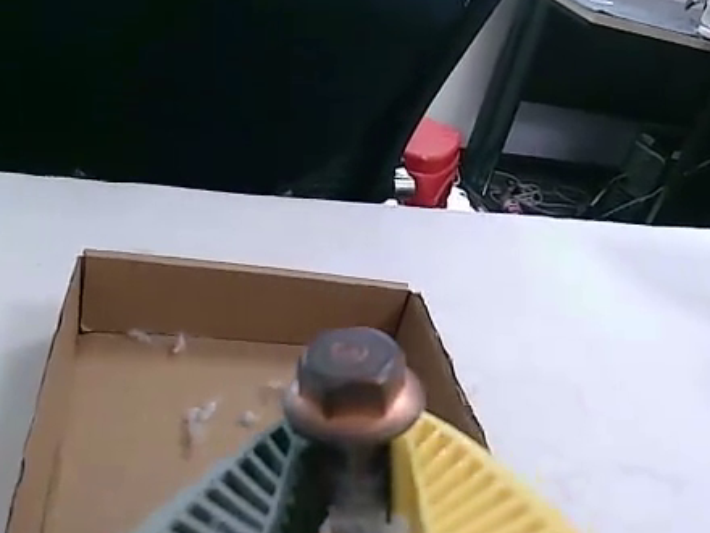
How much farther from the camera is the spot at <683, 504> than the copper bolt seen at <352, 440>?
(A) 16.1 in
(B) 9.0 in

B

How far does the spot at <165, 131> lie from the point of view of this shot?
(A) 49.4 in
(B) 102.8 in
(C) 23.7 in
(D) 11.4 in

C

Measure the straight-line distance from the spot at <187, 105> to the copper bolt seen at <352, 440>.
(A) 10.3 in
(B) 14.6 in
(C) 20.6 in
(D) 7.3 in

C

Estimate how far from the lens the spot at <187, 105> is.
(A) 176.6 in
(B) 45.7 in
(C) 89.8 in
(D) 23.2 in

D

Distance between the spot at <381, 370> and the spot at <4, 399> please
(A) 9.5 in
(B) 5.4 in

A

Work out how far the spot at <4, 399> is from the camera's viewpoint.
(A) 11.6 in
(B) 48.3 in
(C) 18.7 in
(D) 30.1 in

A

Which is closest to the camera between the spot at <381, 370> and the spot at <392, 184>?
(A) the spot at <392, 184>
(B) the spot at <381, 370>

B

